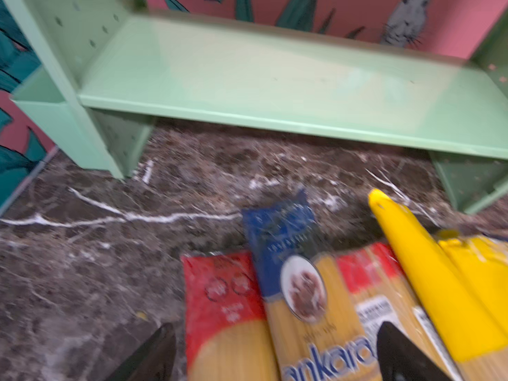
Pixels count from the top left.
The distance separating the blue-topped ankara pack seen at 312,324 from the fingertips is 11.5 cm.
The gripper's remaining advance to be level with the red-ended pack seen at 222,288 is 10.6 cm.
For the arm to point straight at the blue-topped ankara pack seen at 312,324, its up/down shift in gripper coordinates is 8.5 cm down.
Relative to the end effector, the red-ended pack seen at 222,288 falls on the left.
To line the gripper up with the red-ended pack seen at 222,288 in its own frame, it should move 4.8 cm left and 8.4 cm down.
